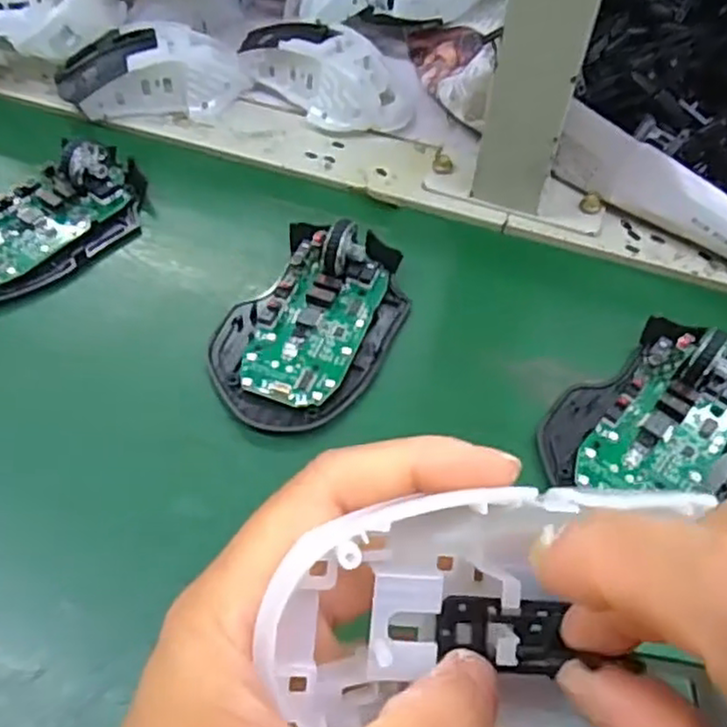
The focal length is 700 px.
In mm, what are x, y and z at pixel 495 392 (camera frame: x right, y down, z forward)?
(59, 13, 314)

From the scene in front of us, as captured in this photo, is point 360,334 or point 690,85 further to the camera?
point 690,85

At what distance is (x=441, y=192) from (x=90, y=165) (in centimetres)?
18.4

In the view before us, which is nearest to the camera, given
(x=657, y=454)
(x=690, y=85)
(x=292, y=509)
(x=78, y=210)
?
(x=292, y=509)

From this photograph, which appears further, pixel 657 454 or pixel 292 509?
pixel 657 454

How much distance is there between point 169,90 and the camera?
1.353 feet

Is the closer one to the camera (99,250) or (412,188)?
(99,250)

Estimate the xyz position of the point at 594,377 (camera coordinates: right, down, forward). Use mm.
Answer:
(103, 6, 312)

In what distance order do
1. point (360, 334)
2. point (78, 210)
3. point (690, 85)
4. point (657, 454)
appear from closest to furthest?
1. point (657, 454)
2. point (360, 334)
3. point (78, 210)
4. point (690, 85)

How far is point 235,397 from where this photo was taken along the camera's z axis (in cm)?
29.8

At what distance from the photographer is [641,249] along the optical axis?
36.4cm

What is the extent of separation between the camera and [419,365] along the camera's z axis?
32.1cm

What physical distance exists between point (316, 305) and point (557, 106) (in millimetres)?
144

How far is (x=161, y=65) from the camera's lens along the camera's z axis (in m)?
0.40

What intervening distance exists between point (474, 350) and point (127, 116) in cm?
25.0

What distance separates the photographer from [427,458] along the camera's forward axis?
149 mm

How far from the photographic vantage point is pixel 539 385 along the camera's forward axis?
31.5cm

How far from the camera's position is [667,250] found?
14.41 inches

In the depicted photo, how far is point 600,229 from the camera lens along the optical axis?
371 millimetres

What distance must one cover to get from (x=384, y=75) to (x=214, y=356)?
21.7cm

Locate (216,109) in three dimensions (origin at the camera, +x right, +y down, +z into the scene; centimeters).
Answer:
(-8.9, -15.3, 42.2)

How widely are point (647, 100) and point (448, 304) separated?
0.570ft

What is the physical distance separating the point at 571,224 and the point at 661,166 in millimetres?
51
